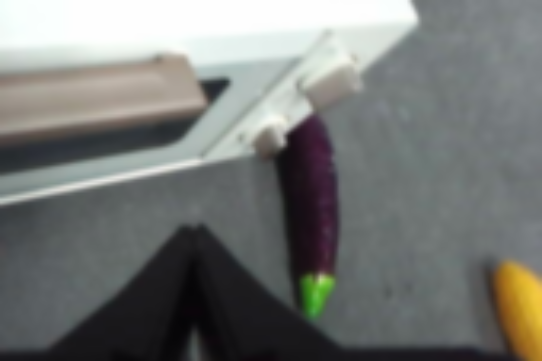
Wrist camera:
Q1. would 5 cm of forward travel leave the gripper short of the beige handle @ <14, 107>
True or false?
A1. true

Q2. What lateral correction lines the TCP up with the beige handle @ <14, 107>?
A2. left by 7 cm

